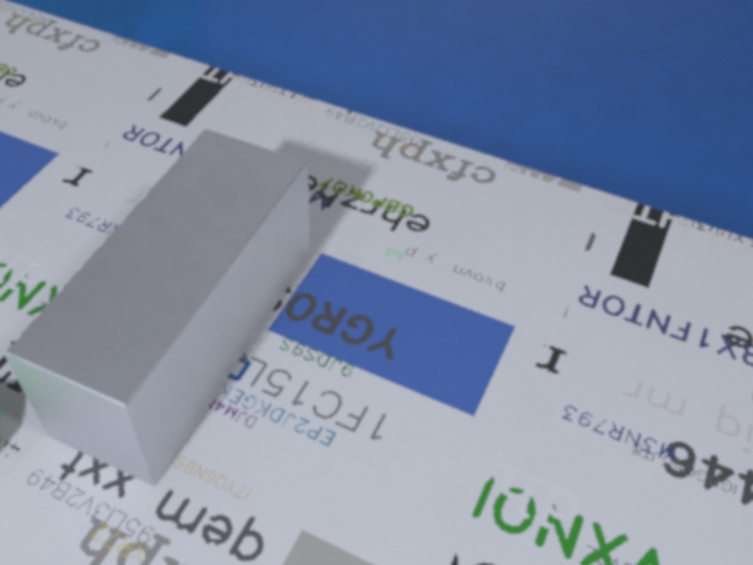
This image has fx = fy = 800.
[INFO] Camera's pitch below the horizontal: 49 deg
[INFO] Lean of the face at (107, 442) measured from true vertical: 0 deg
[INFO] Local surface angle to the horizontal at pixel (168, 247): 0 deg
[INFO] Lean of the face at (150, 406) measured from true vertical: 0 deg
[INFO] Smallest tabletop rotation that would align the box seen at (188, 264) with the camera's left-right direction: 67 deg
